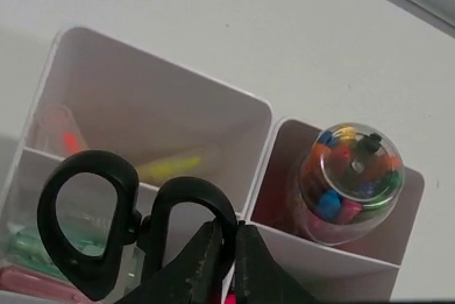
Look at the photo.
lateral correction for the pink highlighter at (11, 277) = left
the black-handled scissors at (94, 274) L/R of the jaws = left
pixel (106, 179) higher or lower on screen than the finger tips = higher
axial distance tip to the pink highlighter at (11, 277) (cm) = 3.6
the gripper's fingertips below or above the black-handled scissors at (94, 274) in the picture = above
